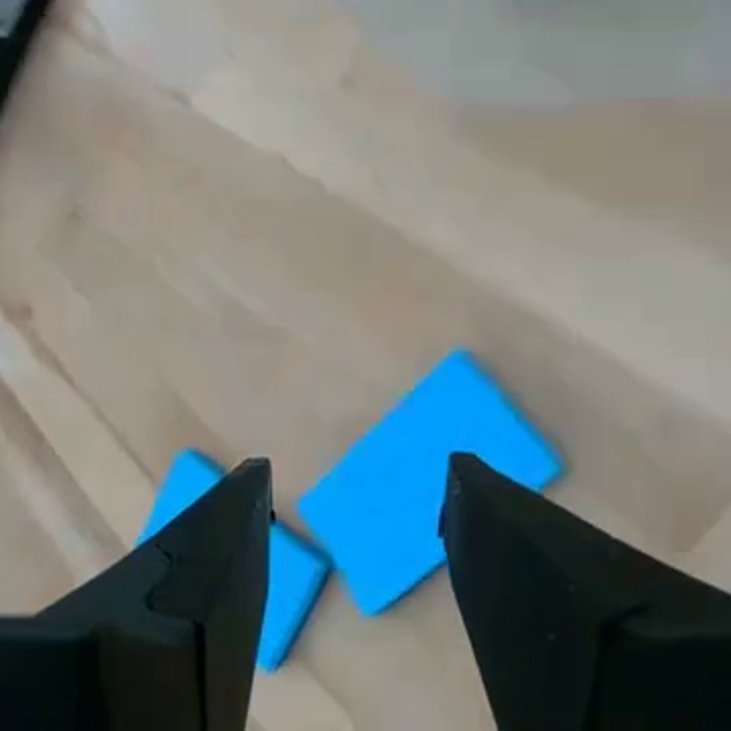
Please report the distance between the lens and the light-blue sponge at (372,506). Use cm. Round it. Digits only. 28
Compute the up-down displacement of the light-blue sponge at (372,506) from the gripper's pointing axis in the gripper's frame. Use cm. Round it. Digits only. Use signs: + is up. -10
